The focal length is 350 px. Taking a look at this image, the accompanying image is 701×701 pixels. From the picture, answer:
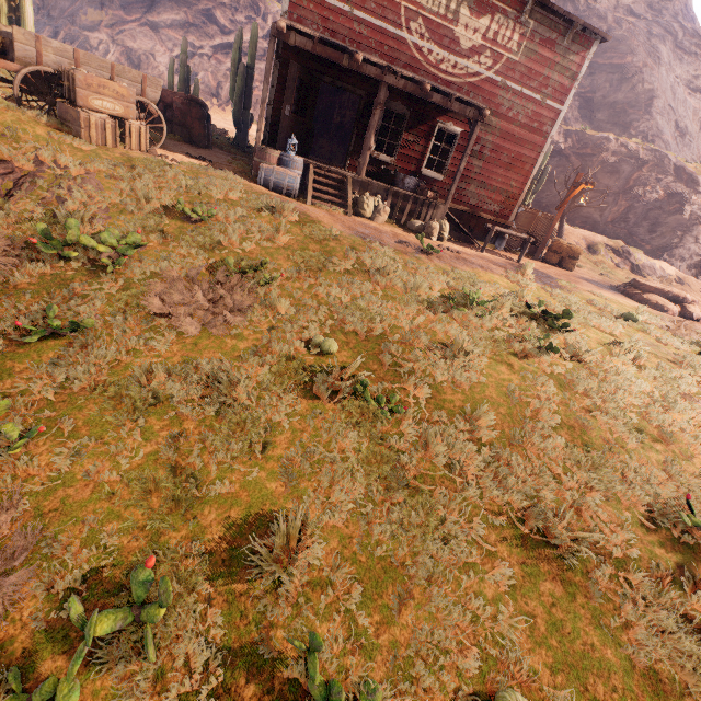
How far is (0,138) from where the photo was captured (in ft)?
19.1

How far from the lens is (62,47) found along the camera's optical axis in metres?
7.07

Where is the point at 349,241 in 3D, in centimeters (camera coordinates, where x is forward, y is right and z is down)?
(749, -1, -233)

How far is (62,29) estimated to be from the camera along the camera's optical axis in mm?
32750

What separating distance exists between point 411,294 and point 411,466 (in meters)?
3.39

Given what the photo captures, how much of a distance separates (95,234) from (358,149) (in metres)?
9.41

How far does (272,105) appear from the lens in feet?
36.1

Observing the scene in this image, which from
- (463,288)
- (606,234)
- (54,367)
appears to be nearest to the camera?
(54,367)

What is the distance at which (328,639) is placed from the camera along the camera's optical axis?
8.18 ft

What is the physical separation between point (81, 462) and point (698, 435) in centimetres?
758

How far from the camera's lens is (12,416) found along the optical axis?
3.23 m

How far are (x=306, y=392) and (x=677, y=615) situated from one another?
4.11m

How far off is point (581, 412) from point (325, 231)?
18.2ft

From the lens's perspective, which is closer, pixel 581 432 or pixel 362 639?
pixel 362 639

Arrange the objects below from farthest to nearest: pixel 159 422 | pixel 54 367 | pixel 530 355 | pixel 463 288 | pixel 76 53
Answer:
pixel 76 53 > pixel 463 288 > pixel 530 355 > pixel 54 367 > pixel 159 422

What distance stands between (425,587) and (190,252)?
5.58 metres

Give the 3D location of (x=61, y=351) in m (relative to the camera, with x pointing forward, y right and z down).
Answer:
(3.92, -3.23, 0.01)

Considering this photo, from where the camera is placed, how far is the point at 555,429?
15.4 ft

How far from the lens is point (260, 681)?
2.26 metres

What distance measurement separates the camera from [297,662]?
2355 millimetres

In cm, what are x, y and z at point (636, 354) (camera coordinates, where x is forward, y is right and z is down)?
(639, 523, 7)

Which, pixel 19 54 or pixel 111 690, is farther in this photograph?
pixel 19 54

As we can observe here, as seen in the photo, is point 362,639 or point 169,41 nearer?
point 362,639
